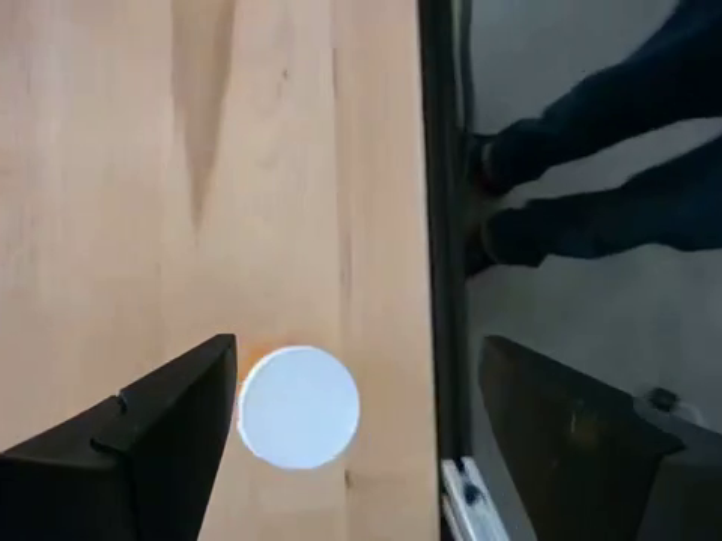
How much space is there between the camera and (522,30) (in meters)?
1.169

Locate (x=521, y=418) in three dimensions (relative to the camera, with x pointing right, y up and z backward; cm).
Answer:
(2.9, -2.7, -9.1)

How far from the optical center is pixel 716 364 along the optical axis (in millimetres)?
1300

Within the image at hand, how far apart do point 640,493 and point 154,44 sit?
0.891ft

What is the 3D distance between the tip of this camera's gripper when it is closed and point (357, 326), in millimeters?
163

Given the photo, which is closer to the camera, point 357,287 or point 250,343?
point 250,343

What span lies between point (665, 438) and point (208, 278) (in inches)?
8.51

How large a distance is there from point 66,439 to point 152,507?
1.5 cm

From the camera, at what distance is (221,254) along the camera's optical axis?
249mm

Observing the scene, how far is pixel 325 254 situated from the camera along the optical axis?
10.59 inches

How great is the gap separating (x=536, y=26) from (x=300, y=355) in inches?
49.10

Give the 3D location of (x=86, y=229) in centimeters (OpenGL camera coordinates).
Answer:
(-13.4, 2.0, -22.6)

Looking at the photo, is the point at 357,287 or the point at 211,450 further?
the point at 357,287

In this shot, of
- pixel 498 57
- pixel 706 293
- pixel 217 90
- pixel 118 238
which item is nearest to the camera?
pixel 118 238

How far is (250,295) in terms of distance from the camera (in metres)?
0.253

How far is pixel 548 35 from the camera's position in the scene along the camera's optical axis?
3.900ft

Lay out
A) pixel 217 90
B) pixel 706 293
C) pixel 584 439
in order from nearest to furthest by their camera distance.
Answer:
1. pixel 584 439
2. pixel 217 90
3. pixel 706 293

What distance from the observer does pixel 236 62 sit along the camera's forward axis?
0.259 m

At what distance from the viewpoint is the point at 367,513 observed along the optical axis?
267 mm

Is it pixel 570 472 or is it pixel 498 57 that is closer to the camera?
pixel 570 472

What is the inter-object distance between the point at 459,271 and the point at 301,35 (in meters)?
0.163

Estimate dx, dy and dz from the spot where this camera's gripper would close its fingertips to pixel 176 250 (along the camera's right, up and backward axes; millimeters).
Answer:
(-95, 30, -131)

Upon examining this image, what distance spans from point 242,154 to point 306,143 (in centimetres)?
3.6

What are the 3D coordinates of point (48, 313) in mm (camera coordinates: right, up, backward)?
(-148, -20, -218)

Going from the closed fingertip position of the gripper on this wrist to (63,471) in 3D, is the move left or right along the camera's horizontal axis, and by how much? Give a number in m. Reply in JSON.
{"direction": "left", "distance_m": 0.031}

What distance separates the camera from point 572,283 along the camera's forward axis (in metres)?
1.180

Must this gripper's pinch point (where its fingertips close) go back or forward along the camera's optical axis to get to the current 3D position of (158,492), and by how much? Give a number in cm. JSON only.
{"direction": "back", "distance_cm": 4.5}
